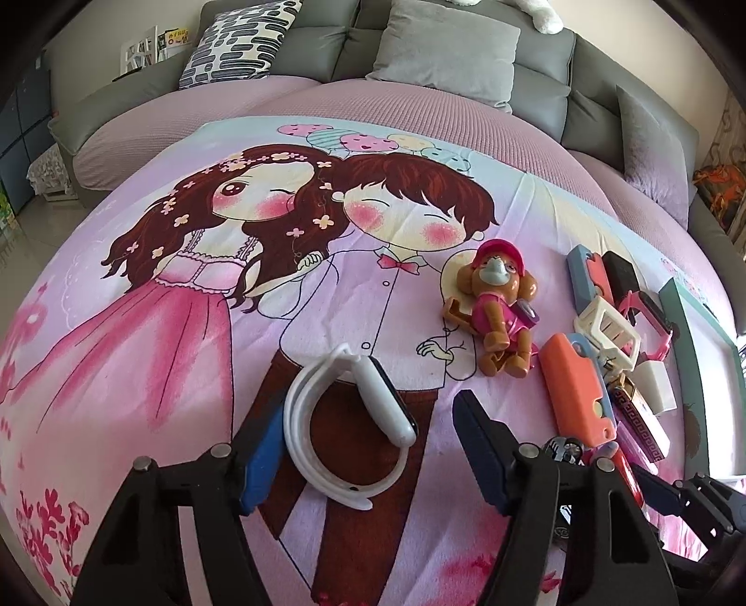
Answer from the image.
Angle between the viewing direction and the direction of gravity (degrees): 38
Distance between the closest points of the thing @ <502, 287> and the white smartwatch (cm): 5.1
